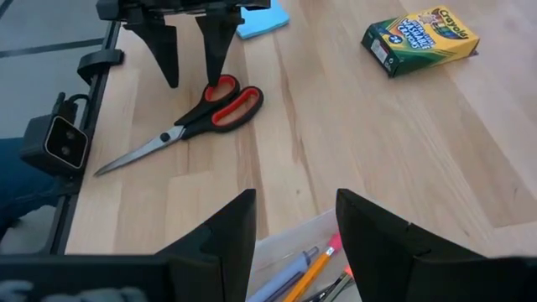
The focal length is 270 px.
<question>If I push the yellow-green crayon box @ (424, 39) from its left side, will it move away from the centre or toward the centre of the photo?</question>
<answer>Away from the centre.</answer>
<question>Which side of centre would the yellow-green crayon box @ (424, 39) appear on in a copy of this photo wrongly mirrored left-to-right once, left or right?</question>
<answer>Left.</answer>
